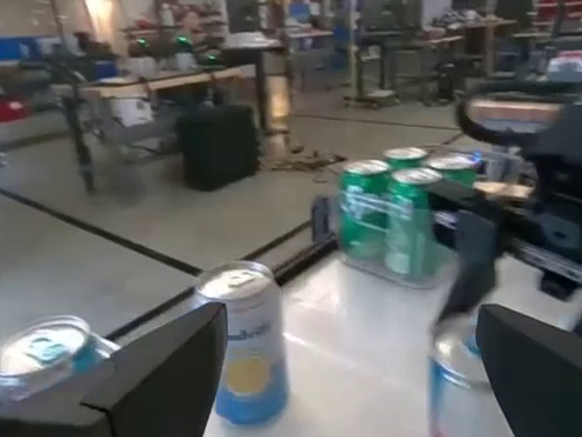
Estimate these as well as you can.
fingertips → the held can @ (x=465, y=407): 14.3 centimeters
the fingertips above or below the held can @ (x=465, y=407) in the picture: above
